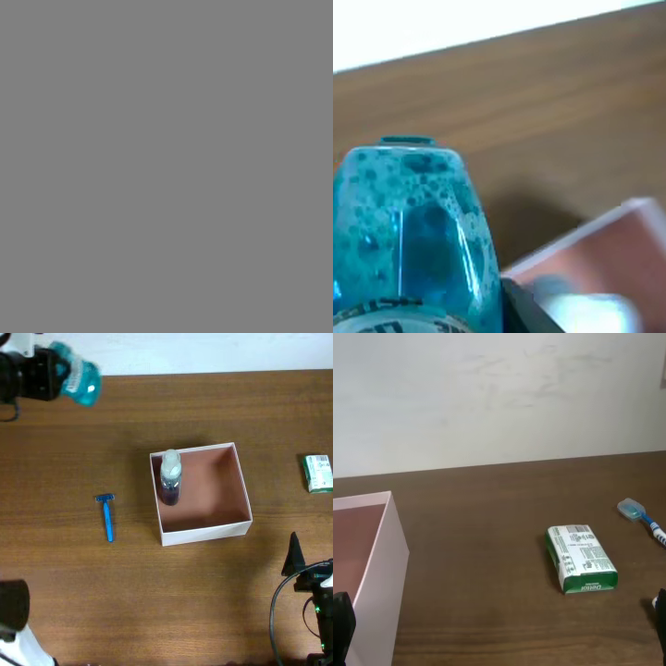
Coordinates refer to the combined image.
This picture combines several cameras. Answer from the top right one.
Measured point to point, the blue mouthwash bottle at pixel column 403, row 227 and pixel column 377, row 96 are 47.1 centimeters apart.
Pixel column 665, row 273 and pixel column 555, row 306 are 17.9 centimeters apart.
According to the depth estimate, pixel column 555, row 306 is 36.4 centimeters from the camera.
